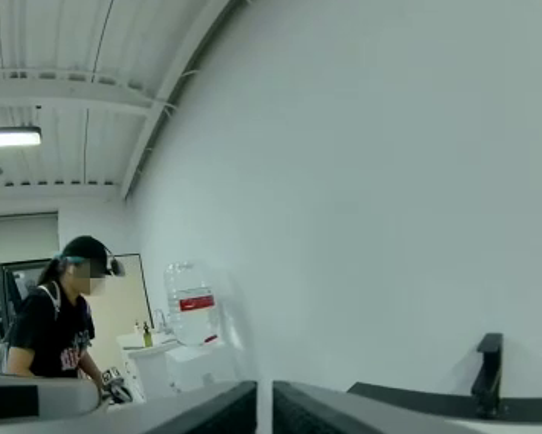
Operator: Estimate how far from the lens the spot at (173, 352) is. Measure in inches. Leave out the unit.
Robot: 38.0
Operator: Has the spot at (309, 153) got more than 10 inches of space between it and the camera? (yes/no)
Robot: Yes
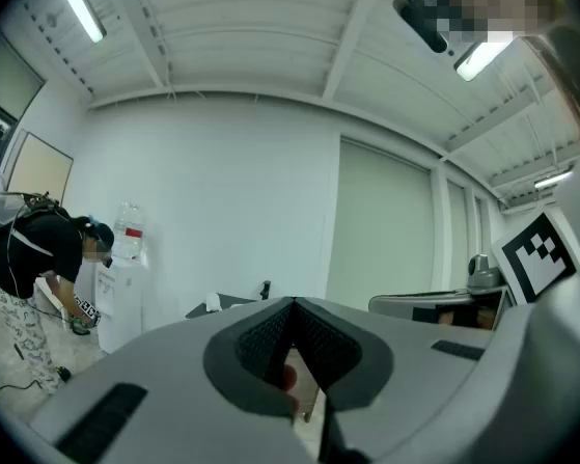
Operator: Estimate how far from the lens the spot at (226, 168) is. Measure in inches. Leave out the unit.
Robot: 49.4
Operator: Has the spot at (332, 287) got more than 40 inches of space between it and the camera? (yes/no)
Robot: Yes
